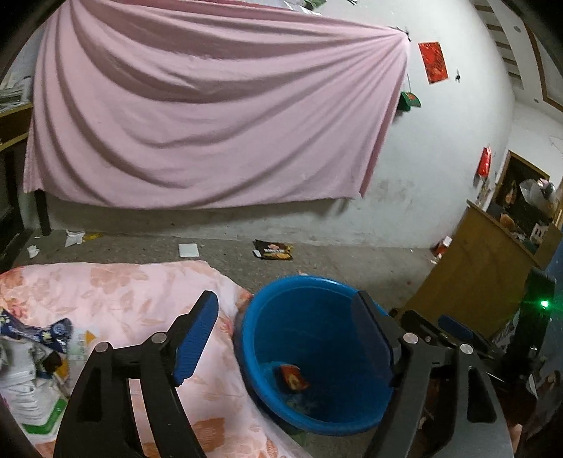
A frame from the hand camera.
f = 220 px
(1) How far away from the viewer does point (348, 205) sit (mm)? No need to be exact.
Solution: 1315
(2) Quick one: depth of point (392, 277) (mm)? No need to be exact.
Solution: 1375
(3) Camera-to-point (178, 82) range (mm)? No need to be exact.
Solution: 597
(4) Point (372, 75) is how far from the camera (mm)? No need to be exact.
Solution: 801
